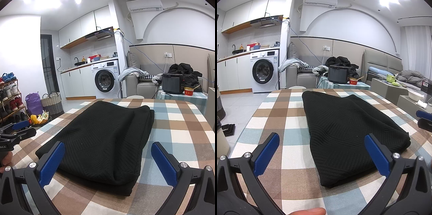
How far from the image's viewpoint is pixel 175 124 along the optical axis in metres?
0.32

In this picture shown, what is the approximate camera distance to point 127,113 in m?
0.40

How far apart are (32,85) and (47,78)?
127.4 cm

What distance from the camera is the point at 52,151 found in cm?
8.4

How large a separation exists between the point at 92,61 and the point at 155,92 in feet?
5.92

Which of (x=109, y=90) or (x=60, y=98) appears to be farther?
(x=109, y=90)

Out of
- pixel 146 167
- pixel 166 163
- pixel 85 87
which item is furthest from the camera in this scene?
pixel 85 87

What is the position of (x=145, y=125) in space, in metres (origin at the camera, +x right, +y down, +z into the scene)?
(0.124, 0.057, 0.316)

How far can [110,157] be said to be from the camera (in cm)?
20.3

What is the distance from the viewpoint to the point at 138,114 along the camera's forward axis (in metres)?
0.40

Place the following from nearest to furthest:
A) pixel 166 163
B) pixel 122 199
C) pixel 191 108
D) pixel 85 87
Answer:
pixel 166 163, pixel 122 199, pixel 191 108, pixel 85 87

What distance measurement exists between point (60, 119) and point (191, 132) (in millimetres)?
622

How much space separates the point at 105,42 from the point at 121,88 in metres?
1.53

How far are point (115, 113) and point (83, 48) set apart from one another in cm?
327.0

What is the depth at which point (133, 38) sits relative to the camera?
2254 millimetres

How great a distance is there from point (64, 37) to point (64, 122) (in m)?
3.56

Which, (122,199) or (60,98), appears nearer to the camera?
(122,199)

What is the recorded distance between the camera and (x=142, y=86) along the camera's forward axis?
178.6cm

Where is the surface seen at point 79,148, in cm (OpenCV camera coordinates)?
(-7.3, 10.6, 25.0)

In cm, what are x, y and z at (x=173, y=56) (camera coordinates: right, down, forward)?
(163.2, -129.3, 197.0)

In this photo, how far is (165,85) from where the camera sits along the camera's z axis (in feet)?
3.58

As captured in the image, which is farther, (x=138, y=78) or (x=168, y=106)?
(x=138, y=78)

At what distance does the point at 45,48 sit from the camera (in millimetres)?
2496
